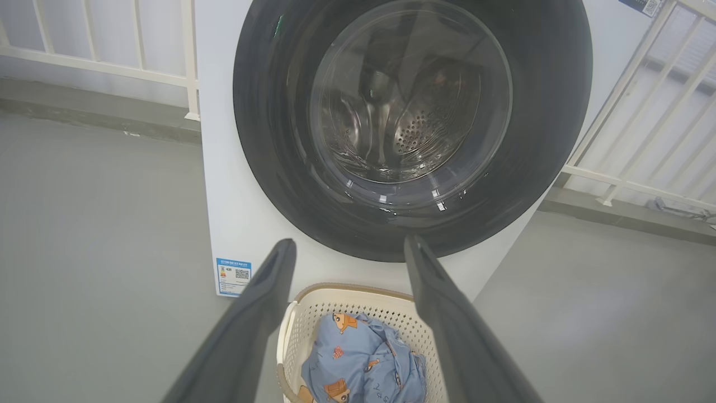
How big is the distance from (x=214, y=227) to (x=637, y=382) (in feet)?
3.477

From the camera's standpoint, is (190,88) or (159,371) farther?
(190,88)

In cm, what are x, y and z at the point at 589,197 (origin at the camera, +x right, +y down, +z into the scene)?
(123.7, 2.6, 144.6)

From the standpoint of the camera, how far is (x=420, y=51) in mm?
377

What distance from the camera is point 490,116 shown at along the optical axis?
1.347 feet

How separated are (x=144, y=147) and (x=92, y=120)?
1.065ft

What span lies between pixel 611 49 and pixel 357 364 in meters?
0.631

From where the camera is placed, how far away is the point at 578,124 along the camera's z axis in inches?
14.44

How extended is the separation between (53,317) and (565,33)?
949 millimetres

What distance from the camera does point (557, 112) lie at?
367mm

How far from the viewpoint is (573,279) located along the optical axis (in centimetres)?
94.8

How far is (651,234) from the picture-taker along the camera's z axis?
1377 mm

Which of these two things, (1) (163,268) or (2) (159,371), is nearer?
(2) (159,371)

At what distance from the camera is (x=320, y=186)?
1.452 feet

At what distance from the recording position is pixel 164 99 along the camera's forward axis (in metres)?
1.196

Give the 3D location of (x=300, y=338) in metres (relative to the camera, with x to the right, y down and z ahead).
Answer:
(-0.105, 0.271, 0.513)

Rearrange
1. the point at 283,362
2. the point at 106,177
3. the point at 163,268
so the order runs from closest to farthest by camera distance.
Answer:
the point at 283,362
the point at 163,268
the point at 106,177

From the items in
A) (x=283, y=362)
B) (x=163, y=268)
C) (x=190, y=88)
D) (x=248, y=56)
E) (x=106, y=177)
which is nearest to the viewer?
(x=248, y=56)

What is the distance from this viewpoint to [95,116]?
1130 mm

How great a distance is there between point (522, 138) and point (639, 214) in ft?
5.202

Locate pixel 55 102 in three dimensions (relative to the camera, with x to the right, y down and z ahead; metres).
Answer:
(-1.265, -0.380, 1.098)

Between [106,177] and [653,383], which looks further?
[106,177]

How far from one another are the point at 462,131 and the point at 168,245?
2.429 ft
